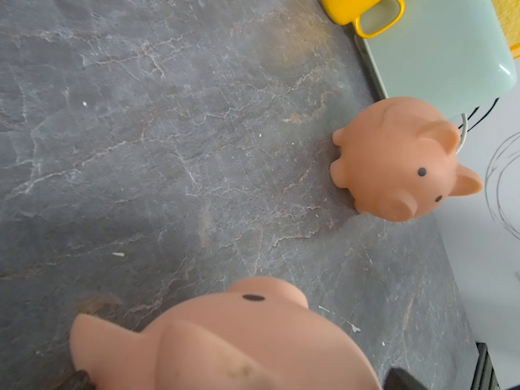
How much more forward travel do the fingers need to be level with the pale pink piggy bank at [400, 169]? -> 18.8 centimetres
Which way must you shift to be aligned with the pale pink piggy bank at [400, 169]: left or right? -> right
